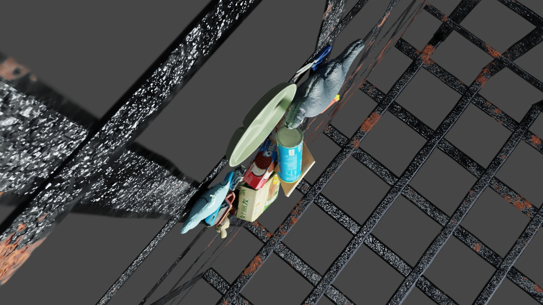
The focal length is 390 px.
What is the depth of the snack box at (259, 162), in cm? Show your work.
Edge pixels: (277, 128), (245, 182)
True span parallel to the image plane ≈ 18.1 cm
Span in pixels = √((277 - 245)² + (182 - 128)²) = 63 px
Distance = focal length × true span / span in pixels = 390 × 18.1 / 63 = 112.0 cm
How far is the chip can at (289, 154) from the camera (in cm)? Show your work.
Edge pixels: (289, 128), (289, 183)
True span parallel to the image plane ≈ 14.9 cm
Span in pixels = 183 - 128 = 55 px
Distance = focal length × true span / span in pixels = 390 × 14.9 / 55 = 105.7 cm
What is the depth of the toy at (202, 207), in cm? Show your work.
Edge pixels: (229, 181), (180, 231)
True span parallel to the image plane ≈ 16.6 cm
Span in pixels = √((229 - 180)² + (231 - 181)²) = 70 px
Distance = focal length × true span / span in pixels = 390 × 16.6 / 70 = 92.5 cm
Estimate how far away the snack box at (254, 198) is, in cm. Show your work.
Edge pixels: (277, 174), (236, 216)
True span parallel to the image plane ≈ 19.6 cm
Span in pixels = √((277 - 236)² + (216 - 174)²) = 59 px
Distance = focal length × true span / span in pixels = 390 × 19.6 / 59 = 129.6 cm
